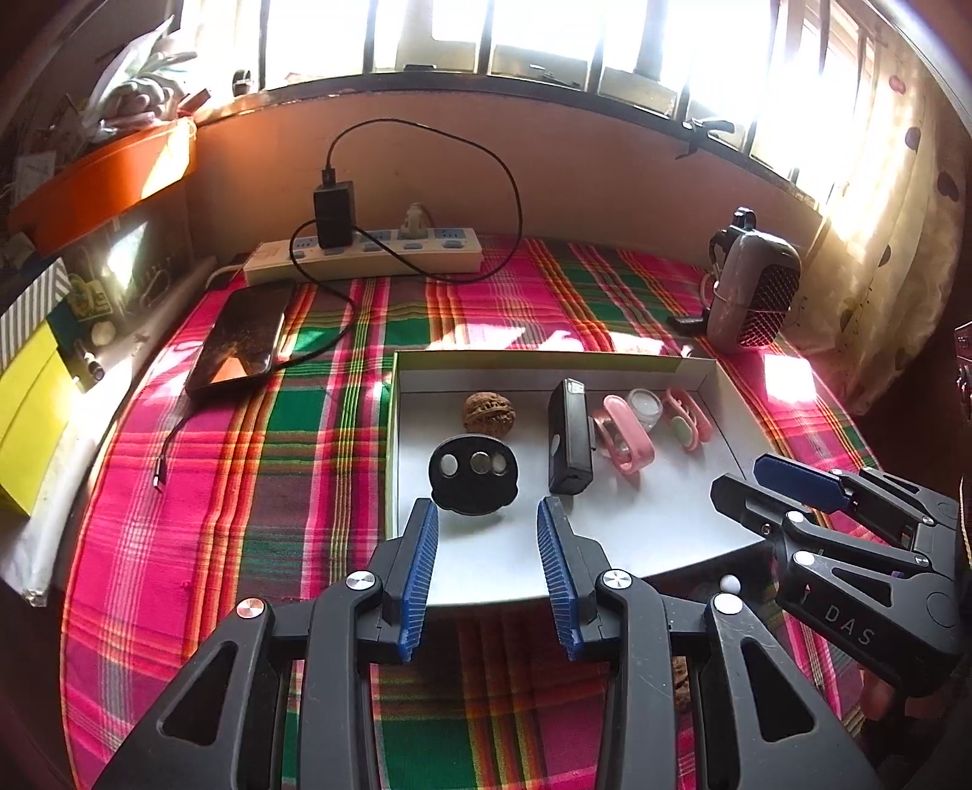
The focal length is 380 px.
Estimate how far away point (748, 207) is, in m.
0.432
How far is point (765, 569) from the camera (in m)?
0.174
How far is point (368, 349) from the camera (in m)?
0.270
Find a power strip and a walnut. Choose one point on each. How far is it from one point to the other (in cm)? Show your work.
Power strip: pixel (450, 251), depth ~ 35.2 cm
Walnut: pixel (487, 412), depth ~ 20.5 cm
Gap across the image ~ 16.7 cm
Depth gap = 35.2 - 20.5 = 14.7 cm
Total distance = sqrt(gap across the image**2 + depth gap**2) = sqrt(16.7**2 + 14.7**2) = 22.2 cm
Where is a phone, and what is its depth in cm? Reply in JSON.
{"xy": [237, 355], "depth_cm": 23.6}
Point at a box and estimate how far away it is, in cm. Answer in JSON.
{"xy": [660, 522], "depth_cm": 19.5}
